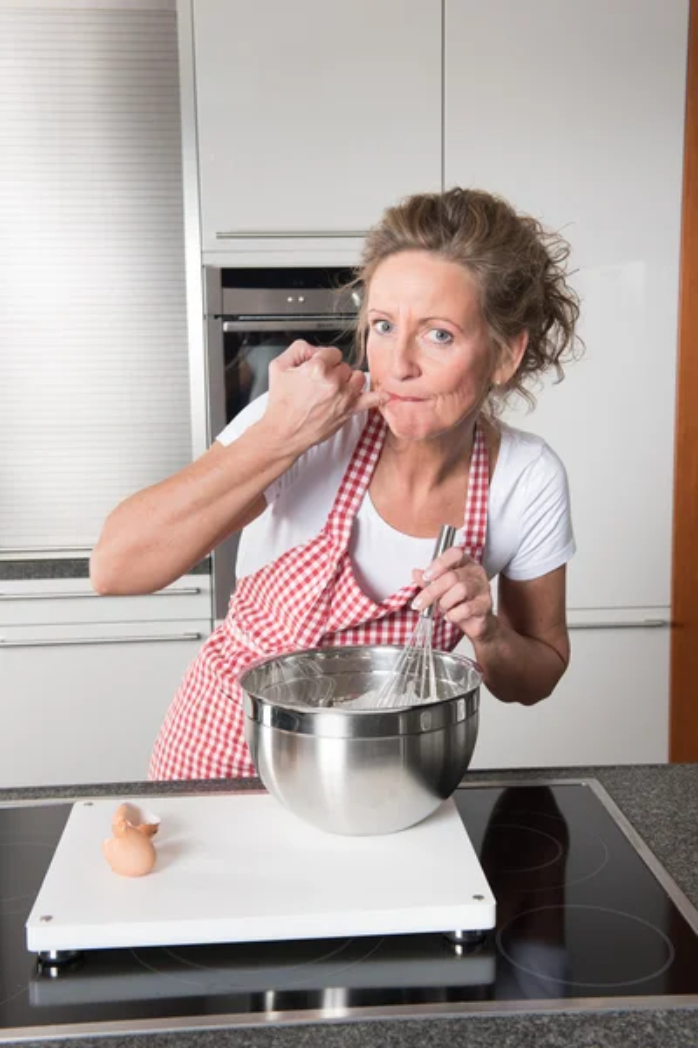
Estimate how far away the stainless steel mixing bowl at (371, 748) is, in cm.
92.4
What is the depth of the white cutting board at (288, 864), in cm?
88.4
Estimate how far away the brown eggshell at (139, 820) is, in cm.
95.7
